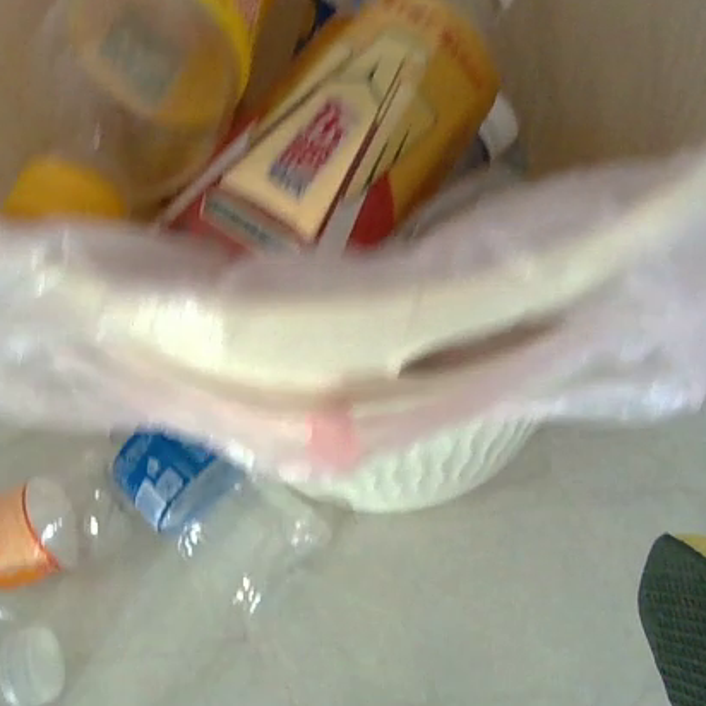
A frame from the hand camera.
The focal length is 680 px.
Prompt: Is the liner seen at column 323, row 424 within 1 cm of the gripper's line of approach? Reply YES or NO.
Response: NO

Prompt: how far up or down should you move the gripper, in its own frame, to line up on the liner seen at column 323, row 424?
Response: You'd move 2.1 cm down.

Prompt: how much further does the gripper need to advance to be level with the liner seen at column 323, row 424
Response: I'd say 6.6 cm.

